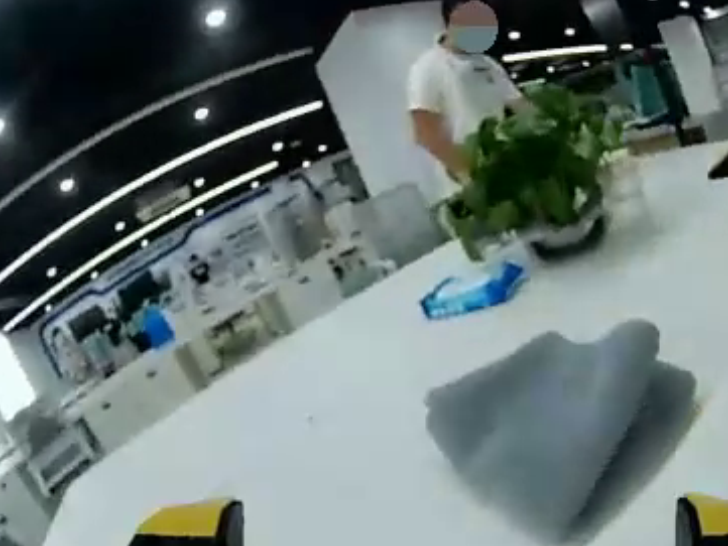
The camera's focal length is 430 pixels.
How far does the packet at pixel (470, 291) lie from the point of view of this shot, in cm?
The packet at pixel (470, 291) sits about 69 centimeters away.
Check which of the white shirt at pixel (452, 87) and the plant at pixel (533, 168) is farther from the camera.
The white shirt sits farther back.
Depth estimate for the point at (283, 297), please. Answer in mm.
About 2884 millimeters from the camera.
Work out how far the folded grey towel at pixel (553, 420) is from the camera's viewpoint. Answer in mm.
Close to 286 millimeters.
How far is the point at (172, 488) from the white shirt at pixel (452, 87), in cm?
Roughly 165 centimeters.
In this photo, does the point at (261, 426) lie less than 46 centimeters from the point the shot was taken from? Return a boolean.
False
